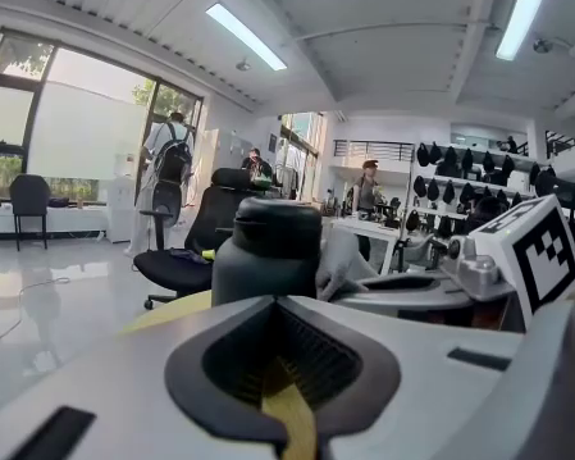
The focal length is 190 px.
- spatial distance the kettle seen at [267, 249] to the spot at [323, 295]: 0.06 metres
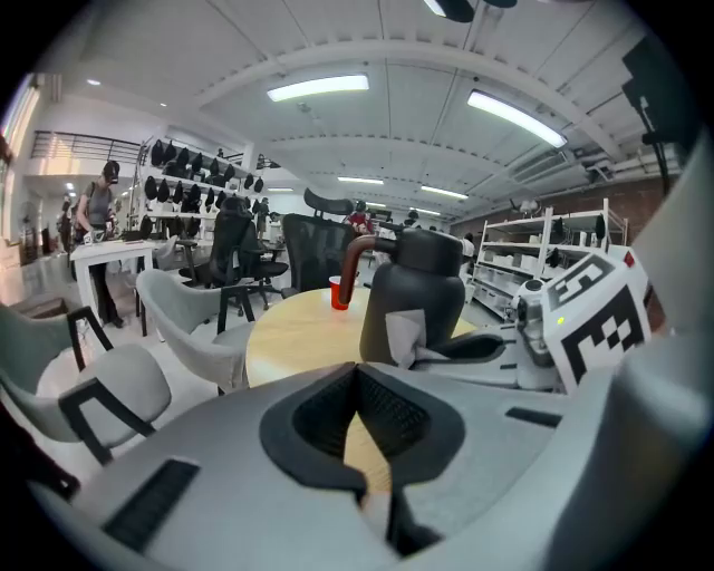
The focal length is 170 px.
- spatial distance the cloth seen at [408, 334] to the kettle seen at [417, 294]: 0.05 metres
